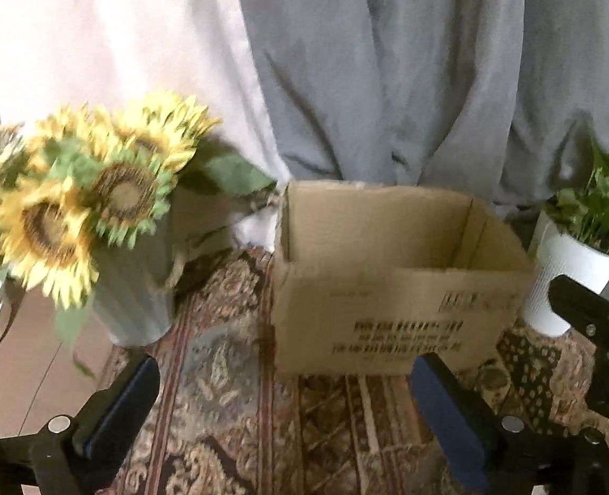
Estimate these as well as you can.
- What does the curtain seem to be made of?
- It seems to be made of fabric.
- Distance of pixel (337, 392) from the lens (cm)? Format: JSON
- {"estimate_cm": 30.1}
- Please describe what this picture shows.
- An open cardboard box sits on a patterned rug in front of curtains, with sunflowers in a container on the left, a green plant in a white pot on the right, and dark gripper parts along the bottom and right edges.
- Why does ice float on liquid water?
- Ice floats because it is less dense than liquid water.
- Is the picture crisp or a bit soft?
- It is a bit soft, with the fine details slightly blurred.
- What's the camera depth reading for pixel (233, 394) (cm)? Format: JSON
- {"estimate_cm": 29.4}
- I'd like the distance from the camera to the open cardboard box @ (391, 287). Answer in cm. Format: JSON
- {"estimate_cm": 23.6}
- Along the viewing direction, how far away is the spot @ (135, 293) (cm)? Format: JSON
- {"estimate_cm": 28.4}
